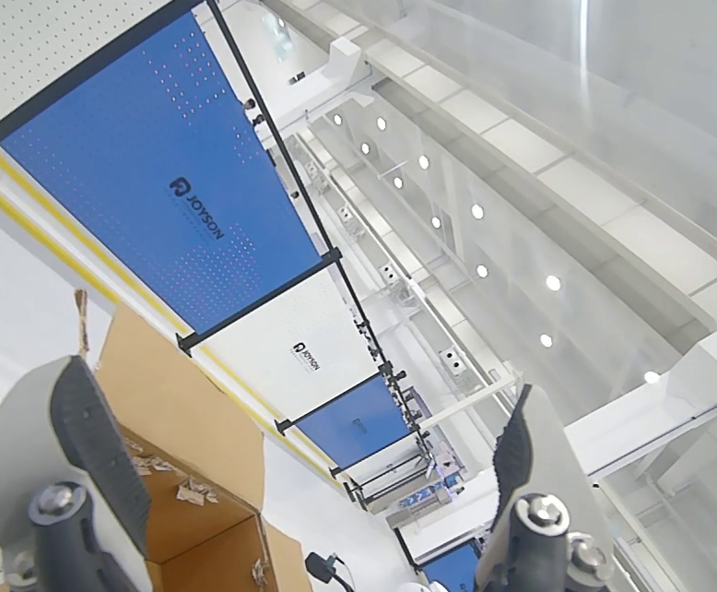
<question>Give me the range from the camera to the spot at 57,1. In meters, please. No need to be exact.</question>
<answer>1.5 meters</answer>
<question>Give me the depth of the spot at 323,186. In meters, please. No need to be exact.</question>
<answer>10.5 meters</answer>
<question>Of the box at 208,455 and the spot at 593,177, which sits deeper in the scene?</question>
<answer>The spot at 593,177</answer>
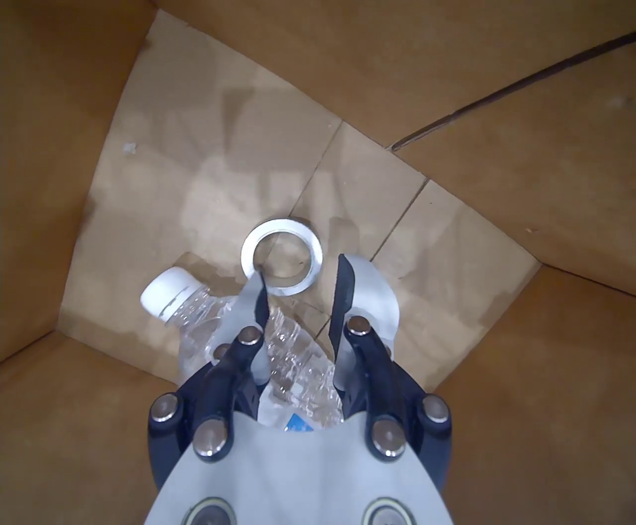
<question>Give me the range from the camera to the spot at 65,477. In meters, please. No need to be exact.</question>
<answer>0.1 meters</answer>
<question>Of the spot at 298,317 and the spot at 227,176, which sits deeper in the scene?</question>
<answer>The spot at 298,317</answer>
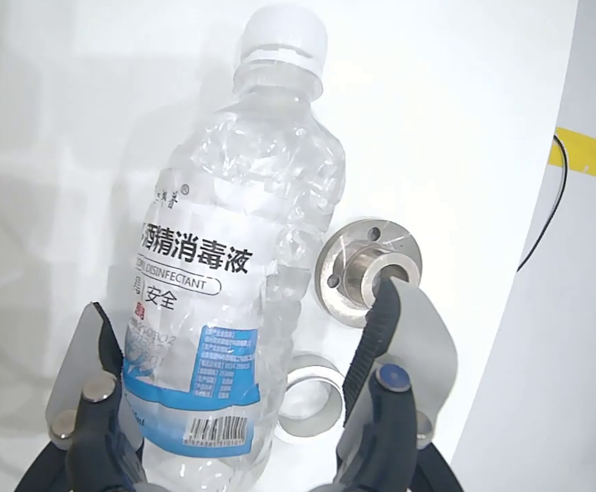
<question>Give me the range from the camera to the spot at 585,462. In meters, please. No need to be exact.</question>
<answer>1.2 meters</answer>
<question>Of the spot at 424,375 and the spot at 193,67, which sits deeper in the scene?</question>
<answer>The spot at 193,67</answer>
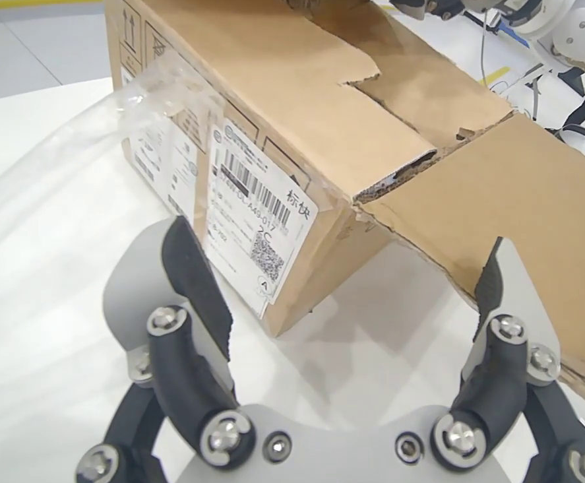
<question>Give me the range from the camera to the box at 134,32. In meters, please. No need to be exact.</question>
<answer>0.2 meters</answer>
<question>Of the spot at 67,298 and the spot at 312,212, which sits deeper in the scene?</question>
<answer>The spot at 67,298</answer>
